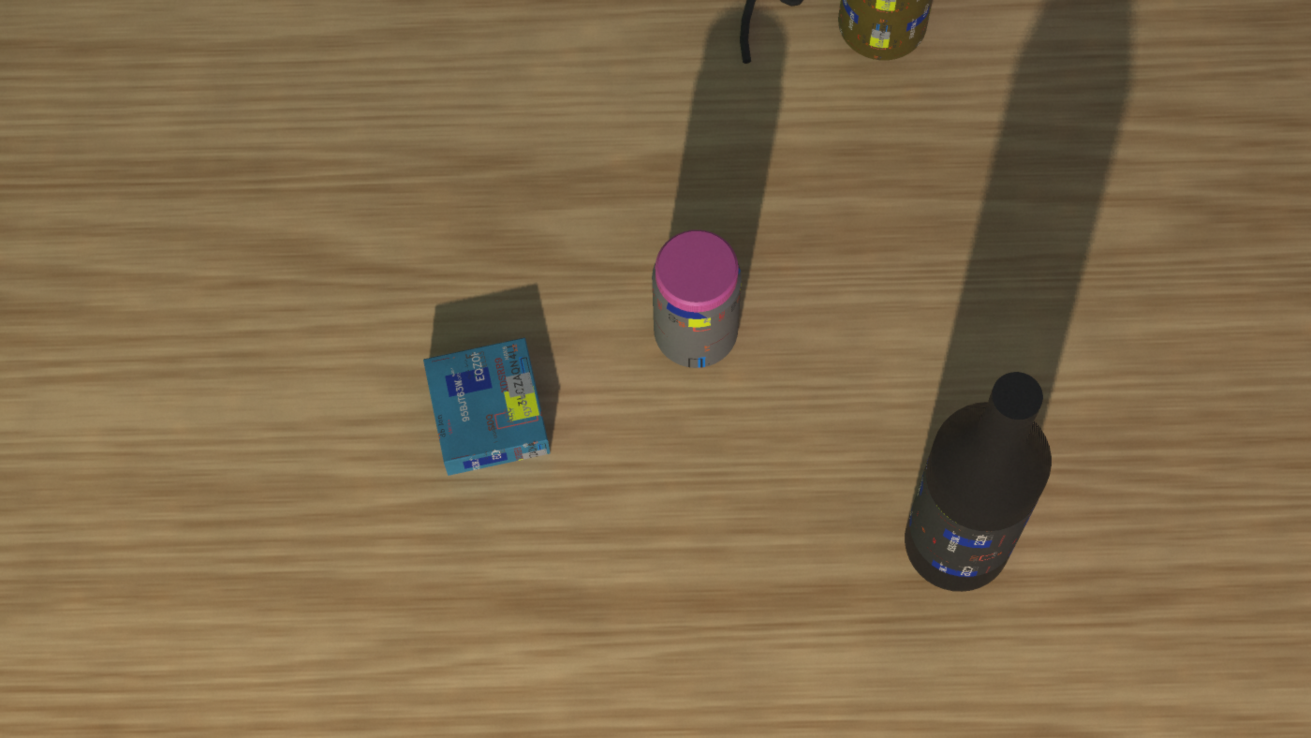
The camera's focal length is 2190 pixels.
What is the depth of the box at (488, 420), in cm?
161.0
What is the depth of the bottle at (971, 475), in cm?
136.6
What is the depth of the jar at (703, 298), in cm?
152.8
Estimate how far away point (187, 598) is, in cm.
155.9
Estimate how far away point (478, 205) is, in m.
1.67
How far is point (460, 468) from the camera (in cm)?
158.1
